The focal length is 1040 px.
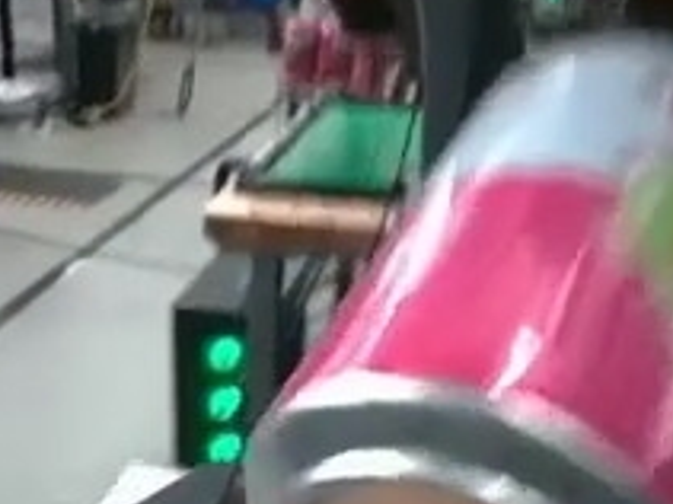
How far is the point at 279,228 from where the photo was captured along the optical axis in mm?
1714

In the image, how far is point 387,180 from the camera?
73.93 inches

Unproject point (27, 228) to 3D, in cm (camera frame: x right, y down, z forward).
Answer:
(-127.2, -9.1, 439.5)

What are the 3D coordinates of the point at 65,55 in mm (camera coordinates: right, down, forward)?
(-1436, -1038, 5727)

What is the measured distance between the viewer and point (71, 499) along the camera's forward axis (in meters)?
2.450

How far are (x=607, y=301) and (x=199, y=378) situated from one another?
7.348 feet

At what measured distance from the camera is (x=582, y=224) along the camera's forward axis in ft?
0.480

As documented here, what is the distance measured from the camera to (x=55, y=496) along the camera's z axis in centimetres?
246.3

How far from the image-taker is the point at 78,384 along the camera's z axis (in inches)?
120.08

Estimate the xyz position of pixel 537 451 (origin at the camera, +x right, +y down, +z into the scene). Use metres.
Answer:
(0.023, 0.023, 0.117)

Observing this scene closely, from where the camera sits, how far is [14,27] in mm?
5788

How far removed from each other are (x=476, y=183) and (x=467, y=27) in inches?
3.40

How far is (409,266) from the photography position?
0.472 feet

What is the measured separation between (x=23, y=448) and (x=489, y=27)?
2.639m

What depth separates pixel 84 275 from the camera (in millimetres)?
3928
